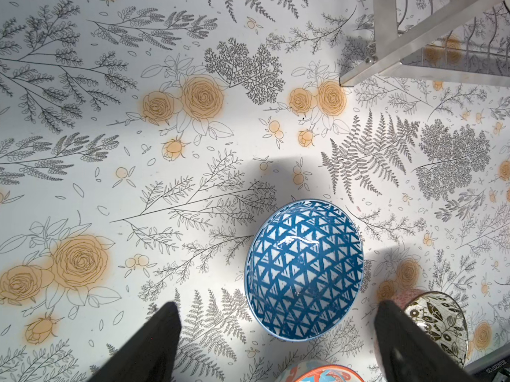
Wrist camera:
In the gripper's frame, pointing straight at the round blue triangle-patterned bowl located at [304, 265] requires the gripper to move down.
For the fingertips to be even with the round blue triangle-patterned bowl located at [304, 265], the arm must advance 5.3 inches.
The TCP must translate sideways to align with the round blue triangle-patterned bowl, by 1.3 inches to the right.
